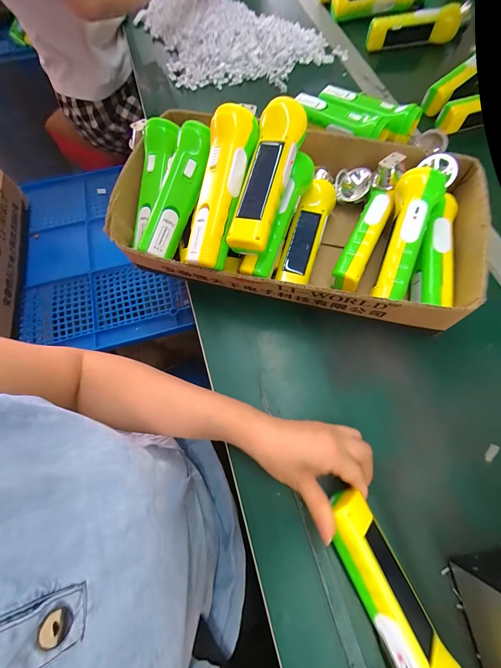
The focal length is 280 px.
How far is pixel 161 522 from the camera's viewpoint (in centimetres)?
21.1

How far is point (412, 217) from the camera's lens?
312 millimetres

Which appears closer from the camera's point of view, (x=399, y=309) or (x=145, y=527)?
(x=145, y=527)

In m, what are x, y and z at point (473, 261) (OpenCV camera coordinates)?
(0.237, -0.077, 0.299)

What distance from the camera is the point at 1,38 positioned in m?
0.92

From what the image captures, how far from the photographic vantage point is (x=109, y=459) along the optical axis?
191 millimetres

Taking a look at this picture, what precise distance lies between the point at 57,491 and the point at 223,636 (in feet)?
1.09

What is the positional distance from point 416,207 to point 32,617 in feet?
1.42

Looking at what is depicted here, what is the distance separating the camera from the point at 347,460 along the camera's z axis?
0.838 ft

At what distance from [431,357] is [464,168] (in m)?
0.24

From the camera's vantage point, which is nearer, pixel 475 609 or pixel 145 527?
pixel 145 527

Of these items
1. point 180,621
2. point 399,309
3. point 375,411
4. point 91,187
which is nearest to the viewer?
point 180,621

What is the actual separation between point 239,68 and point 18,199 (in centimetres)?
56.6

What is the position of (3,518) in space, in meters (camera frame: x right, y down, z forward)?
(-0.120, 0.089, 0.136)

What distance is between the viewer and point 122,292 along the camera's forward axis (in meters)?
0.61

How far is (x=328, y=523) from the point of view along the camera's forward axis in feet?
0.77

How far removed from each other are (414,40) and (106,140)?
2.446 feet

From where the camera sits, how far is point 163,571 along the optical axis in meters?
0.20

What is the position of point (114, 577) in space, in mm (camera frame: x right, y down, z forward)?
(-79, 141, 162)

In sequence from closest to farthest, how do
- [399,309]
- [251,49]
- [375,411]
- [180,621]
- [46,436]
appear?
[46,436]
[180,621]
[399,309]
[375,411]
[251,49]

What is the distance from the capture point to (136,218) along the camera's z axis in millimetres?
358

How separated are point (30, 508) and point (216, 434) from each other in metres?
0.15

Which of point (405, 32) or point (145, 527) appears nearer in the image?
point (145, 527)
